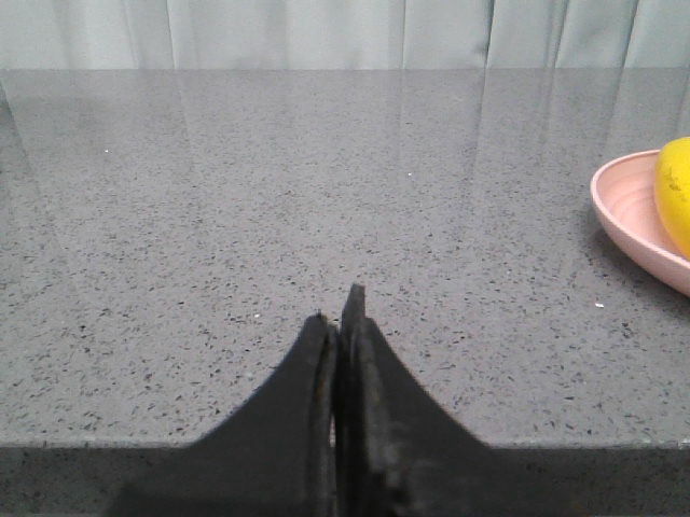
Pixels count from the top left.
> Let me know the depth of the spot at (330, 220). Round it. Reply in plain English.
Somewhere near 13 inches.
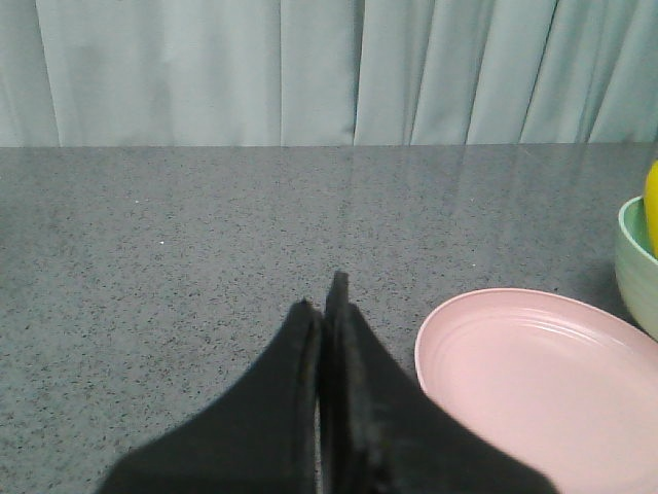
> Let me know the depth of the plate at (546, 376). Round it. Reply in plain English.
Somewhere near 15 inches.
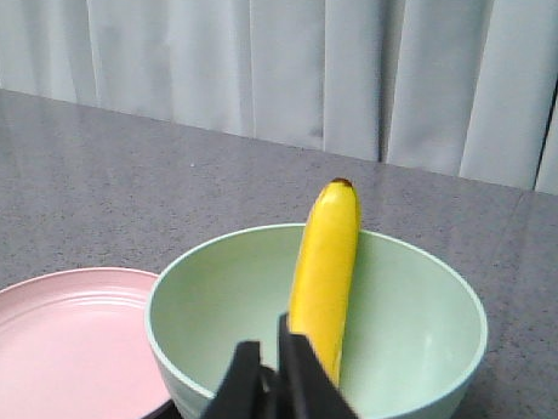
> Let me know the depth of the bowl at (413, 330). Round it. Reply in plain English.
Somewhere near 16 inches.
